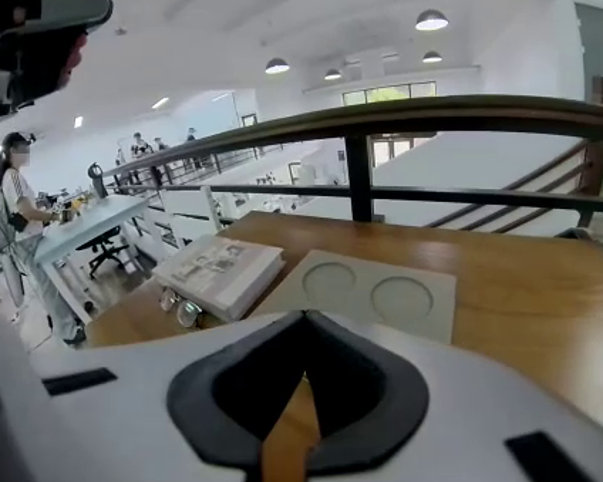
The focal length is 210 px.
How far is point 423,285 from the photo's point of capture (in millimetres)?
274

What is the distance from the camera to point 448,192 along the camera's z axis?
455 mm

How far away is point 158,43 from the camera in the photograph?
2972 mm

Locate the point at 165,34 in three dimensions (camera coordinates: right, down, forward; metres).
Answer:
(-3.090, -4.396, 2.941)

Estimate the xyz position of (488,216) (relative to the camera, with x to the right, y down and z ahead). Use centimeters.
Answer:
(175.5, -16.6, 162.6)

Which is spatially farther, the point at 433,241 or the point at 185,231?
the point at 185,231

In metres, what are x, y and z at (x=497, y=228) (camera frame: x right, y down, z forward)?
(1.860, -0.054, 1.623)

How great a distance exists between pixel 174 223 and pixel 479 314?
1.147 m

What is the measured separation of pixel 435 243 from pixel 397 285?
19.2cm

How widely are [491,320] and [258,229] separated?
56.6 cm

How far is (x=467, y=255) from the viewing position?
35.2cm

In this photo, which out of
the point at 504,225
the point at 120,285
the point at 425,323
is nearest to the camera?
the point at 425,323

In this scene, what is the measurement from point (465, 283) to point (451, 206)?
1.916m

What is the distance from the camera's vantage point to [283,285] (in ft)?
1.114

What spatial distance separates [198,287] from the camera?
1.241 ft

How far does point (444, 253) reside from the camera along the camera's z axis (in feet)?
1.221

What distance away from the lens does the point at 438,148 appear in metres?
1.555

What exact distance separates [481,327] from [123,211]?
5.579 feet

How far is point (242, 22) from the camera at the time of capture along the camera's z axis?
10.874 feet

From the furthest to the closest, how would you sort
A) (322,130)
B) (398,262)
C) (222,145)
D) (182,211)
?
(182,211) > (222,145) > (322,130) > (398,262)

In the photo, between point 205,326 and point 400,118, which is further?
point 400,118

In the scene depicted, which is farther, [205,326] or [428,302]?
[205,326]

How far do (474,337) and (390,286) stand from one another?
136 millimetres
